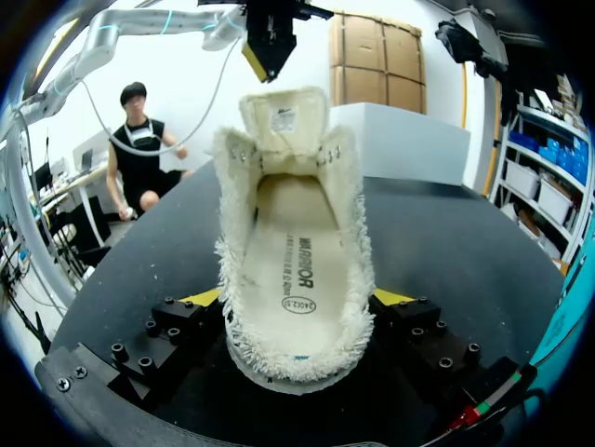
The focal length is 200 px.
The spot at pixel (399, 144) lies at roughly 32.4 cm from the camera.
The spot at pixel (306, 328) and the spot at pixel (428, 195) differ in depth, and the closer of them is the spot at pixel (306, 328).
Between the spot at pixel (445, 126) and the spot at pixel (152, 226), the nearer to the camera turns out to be the spot at pixel (152, 226).
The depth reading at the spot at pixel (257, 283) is 11.0 cm.
